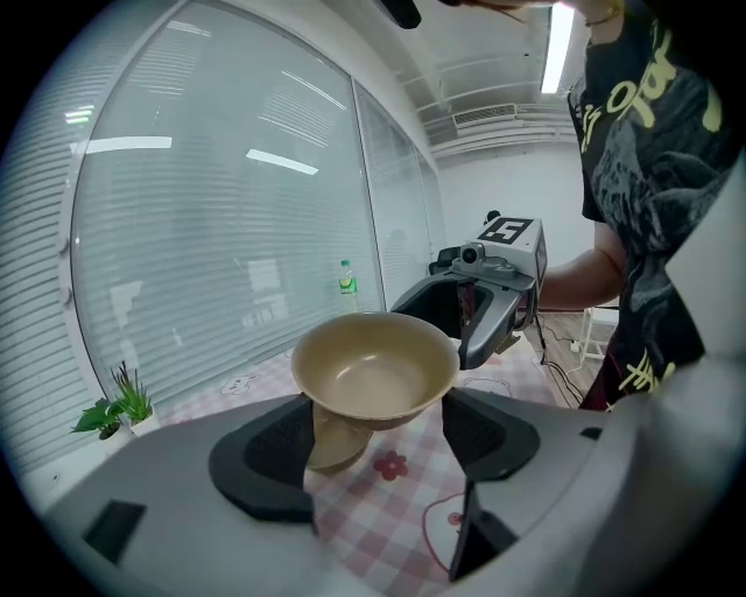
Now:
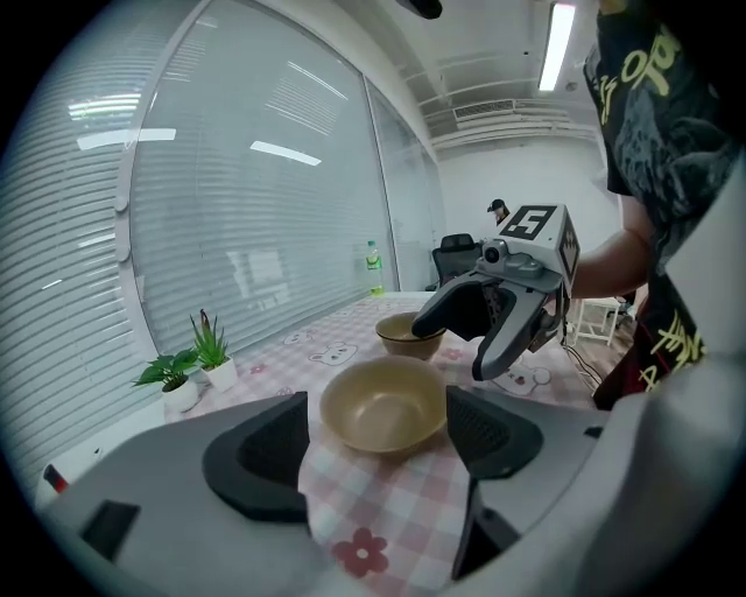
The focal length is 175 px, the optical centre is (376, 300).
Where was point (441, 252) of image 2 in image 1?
[437, 266]
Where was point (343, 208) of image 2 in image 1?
[312, 223]
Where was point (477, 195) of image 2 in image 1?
[475, 205]
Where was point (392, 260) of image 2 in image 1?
[377, 279]
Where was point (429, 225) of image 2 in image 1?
[426, 237]
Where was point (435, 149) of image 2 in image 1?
[434, 158]
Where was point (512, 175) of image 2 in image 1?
[514, 184]
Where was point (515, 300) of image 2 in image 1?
moved
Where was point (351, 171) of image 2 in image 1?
[326, 180]
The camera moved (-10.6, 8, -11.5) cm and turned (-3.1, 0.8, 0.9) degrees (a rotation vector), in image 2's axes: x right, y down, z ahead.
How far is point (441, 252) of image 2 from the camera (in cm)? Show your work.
Same point in image 1: (437, 266)
Lens distortion: small
With the camera's turn undone = (437, 266) rotated by (3.1, -0.8, -0.9) degrees = (434, 255)
Parallax in x = 434 - 441 = -7 px, too small to triangulate
Depth ≈ 174.7 cm
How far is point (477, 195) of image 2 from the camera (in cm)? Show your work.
Same point in image 1: (475, 205)
Lens distortion: too large to triangulate
Depth ≈ 241.7 cm
